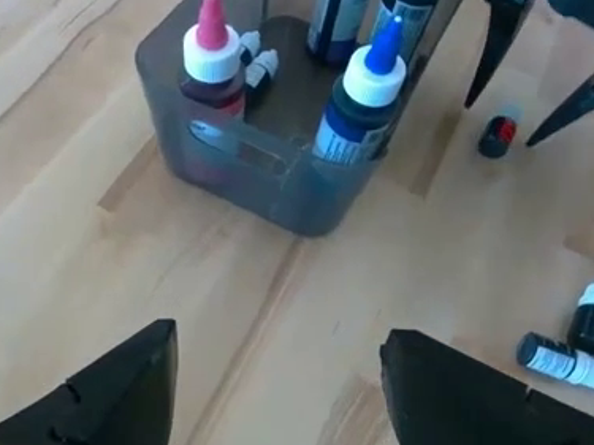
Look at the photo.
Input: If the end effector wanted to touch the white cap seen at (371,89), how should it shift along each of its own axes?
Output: 5.4cm to the right; 4.7cm up; 16.4cm forward
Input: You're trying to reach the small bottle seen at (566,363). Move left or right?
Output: right
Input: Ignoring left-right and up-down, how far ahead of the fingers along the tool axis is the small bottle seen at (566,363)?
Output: 14.4cm
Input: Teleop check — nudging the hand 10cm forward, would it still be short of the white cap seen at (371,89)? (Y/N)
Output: Y
